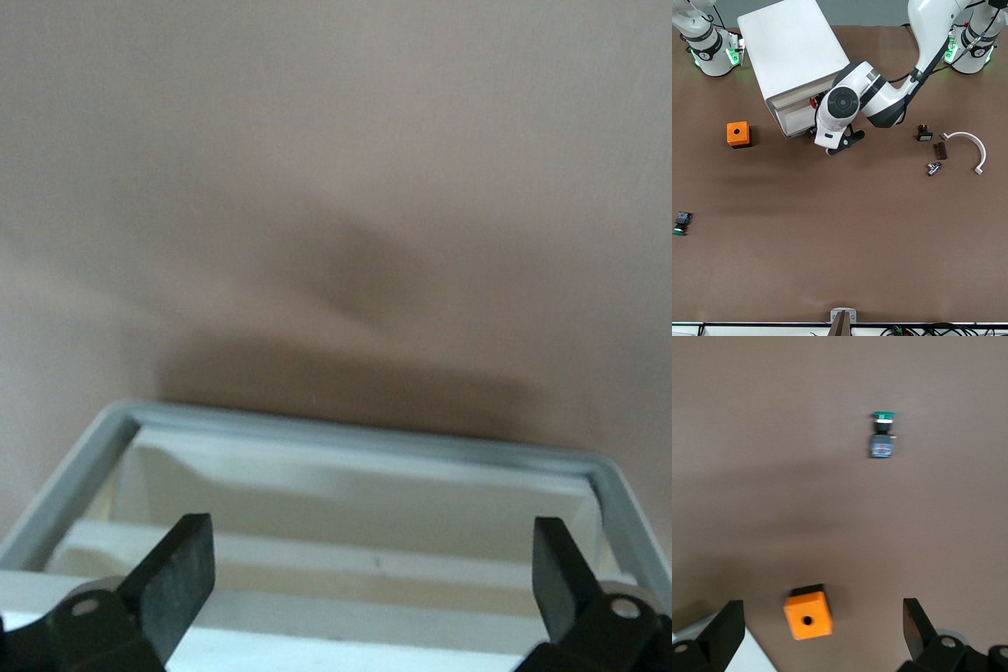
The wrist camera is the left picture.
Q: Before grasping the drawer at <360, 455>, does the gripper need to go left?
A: yes
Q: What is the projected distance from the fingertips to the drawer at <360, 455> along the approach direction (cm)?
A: approx. 12.3 cm
